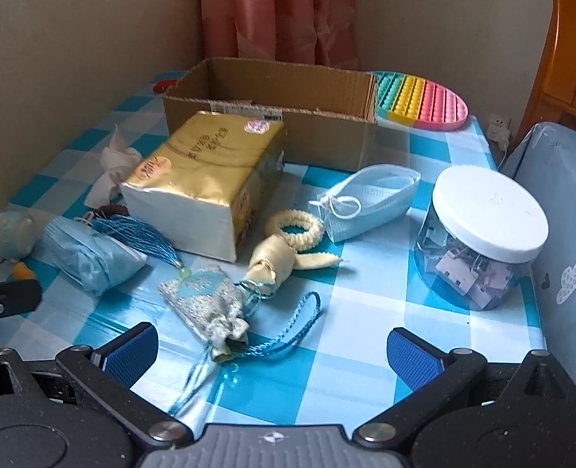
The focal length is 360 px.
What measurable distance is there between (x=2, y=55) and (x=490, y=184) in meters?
0.505

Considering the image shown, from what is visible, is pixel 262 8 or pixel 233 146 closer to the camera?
pixel 233 146

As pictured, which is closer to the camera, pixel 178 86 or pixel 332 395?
pixel 332 395

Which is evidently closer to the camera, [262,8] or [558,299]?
[262,8]

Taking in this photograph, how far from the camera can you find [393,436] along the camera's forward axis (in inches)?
2.14

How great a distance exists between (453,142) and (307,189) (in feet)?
0.819

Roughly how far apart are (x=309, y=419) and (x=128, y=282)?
170mm

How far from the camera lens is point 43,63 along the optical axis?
327mm

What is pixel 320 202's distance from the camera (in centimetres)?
28.4

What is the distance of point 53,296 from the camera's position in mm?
241

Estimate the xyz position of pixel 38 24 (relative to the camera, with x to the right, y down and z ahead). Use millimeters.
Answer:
(-298, -259, 294)

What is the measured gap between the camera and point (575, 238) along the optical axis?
59.5cm

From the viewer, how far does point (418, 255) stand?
283mm

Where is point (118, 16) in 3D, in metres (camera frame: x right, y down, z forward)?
(-0.258, -0.341, 0.429)

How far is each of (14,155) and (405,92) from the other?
57.7cm

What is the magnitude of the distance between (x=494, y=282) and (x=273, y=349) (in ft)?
0.551

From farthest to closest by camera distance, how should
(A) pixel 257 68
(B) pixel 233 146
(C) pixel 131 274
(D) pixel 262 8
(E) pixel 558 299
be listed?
(E) pixel 558 299
(D) pixel 262 8
(A) pixel 257 68
(B) pixel 233 146
(C) pixel 131 274

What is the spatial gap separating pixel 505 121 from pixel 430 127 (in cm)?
90.9

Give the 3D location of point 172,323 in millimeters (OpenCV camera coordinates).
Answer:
(-81, 62, 233)

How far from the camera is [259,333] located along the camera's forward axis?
9.09 inches

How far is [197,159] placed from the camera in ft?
0.885

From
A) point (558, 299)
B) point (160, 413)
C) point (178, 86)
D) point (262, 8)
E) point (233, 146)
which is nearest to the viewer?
point (160, 413)

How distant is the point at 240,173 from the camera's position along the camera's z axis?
258mm
